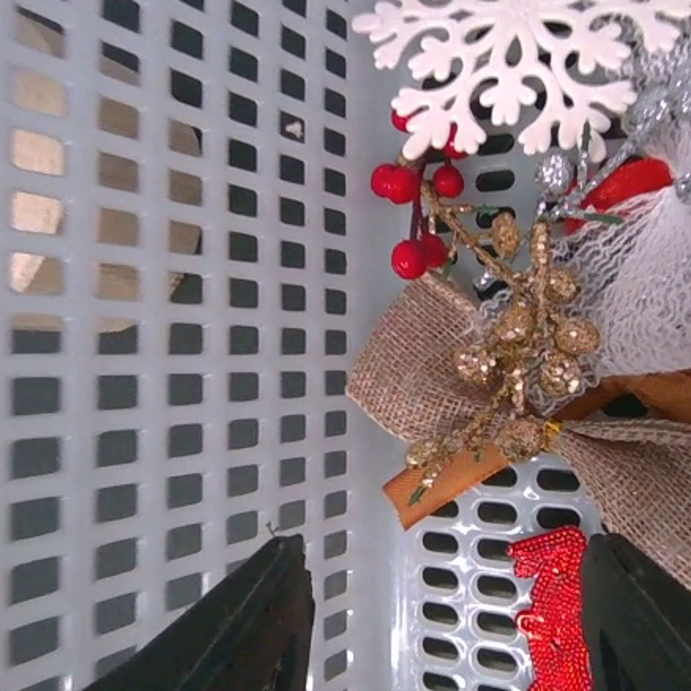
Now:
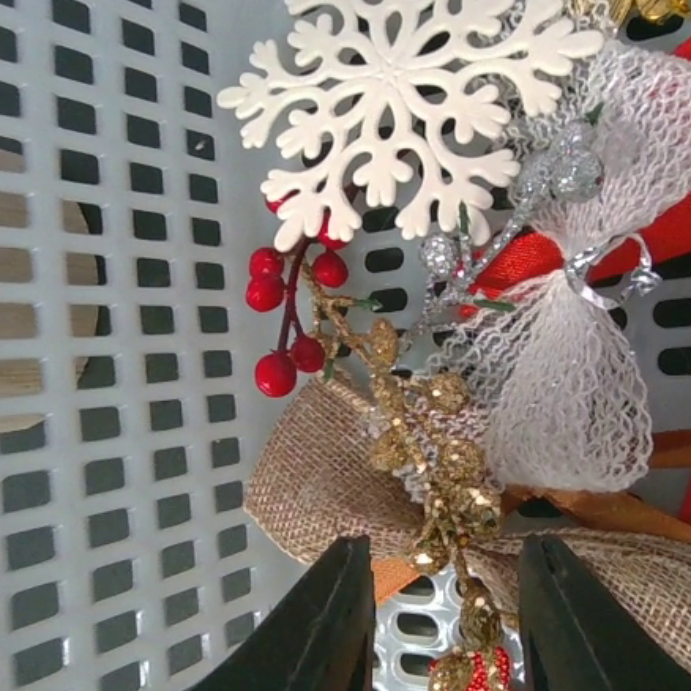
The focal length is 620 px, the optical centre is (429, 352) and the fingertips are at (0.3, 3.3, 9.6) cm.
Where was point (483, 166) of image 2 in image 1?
[603, 94]
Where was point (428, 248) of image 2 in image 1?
[546, 165]
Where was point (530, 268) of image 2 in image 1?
[638, 187]
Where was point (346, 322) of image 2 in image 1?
[463, 226]
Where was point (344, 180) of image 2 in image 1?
[472, 100]
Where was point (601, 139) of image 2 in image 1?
out of view
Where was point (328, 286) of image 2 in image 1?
[446, 196]
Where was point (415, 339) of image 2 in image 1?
[527, 244]
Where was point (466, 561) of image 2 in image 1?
[559, 445]
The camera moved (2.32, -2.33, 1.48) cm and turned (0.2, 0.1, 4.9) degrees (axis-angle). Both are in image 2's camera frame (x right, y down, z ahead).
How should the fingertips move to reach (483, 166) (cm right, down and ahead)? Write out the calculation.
Same point in image 1: (603, 94)
Lens distortion: small
Corrected for the turn = (603, 94) rotated by (-0.2, -0.1, -4.9) degrees = (579, 83)
Shift in x = 579 - 483 = 96 px
Pixels from centre = 579 - 429 = 150 px
Depth = (focal length · move right - pixels from centre · move ahead) / shift = (620 · 2.32 - 150 · 1.48) / 96 = (1438.4 - 222) / 96 = 1216.4 / 96 = 12.7 cm
Right of the camera = (x - centre x) · depth / focal length = (483 - 429) · 12.7 / 620 = 1.1 cm
Down from the camera = (y - centre y) · depth / focal length = (166 - 352) · 12.7 / 620 = -3.8 cm
From the fingertips = (right, down, depth) - fingertips = (1.1, -3.8, 12.7) - (0.3, 3.3, 9.6) = (0.8, -7.1, 3.1) cm
Between the fingers? no
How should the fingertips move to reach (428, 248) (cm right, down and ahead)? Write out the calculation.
Same point in image 1: (546, 165)
Lens distortion: small
Corrected for the turn = (546, 165) rotated by (-0.2, -0.1, -4.9) degrees = (528, 158)
Shift in x = 528 - 428 = 100 px
Pixels from centre = 528 - 429 = 99 px
Depth = (focal length · move right - pixels from centre · move ahead) / shift = (620 · 2.32 - 99 · 1.48) / 100 = (1438.4 - 146.52) / 100 = 1291.88 / 100 = 12.9 cm
Right of the camera = (x - centre x) · depth / focal length = (428 - 429) · 12.9 / 620 = 0.0 cm
Down from the camera = (y - centre y) · depth / focal length = (248 - 352) · 12.9 / 620 = -2.2 cm
From the fingertips = (right, down, depth) - fingertips = (0.0, -2.2, 12.9) - (0.3, 3.3, 9.6) = (-0.3, -5.5, 3.3) cm
Between the fingers? no
